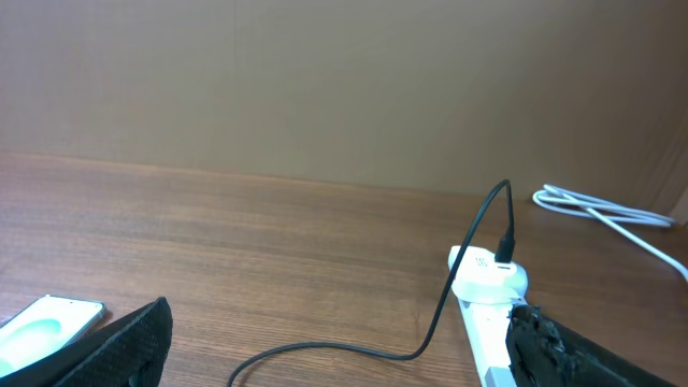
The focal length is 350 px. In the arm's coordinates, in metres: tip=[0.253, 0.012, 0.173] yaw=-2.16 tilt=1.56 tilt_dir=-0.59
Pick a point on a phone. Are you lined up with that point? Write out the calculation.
Phone: at (54, 321)
Where the gripper would land, going straight down: below the picture
Gap right in the picture ≈ -0.243 m
Gap up in the picture ≈ 0.156 m
Picture right, in the arm's axes = (cos(yaw), sin(yaw)) = (cos(-2.16), sin(-2.16)) = (-0.556, -0.831)
Picture up, in the arm's axes = (-sin(yaw), cos(yaw)) = (0.831, -0.556)
Move = gap right * picture right + gap up * picture up = -0.243 * (-0.556, -0.831) + 0.156 * (0.831, -0.556) = (0.265, 0.115) m
New position = tip + move = (0.253, 0.012) + (0.265, 0.115) = (0.518, 0.127) m
Length of the move = sqrt(0.265^2 + 0.115^2) = 0.289 m
Lined up (within 0.02 m)? 0.289 >= 0.02, so no
